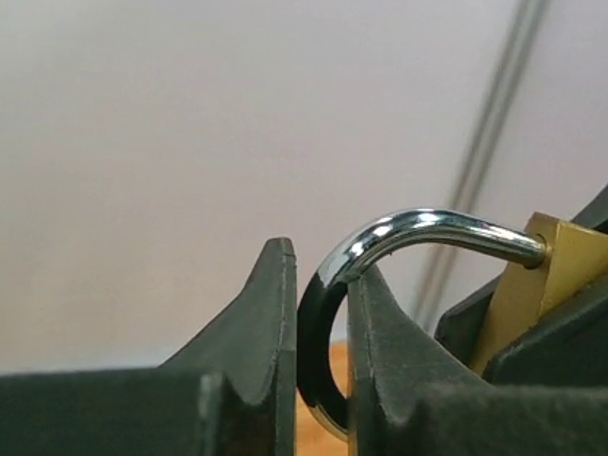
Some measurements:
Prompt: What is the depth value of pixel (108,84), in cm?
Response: 54.5 centimetres

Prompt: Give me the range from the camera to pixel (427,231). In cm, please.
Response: 11.8 centimetres

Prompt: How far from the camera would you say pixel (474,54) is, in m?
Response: 0.738 metres

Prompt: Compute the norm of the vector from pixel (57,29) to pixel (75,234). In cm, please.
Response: 18.7 centimetres

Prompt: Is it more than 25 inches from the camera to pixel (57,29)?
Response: no

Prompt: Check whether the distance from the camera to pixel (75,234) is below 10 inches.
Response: no

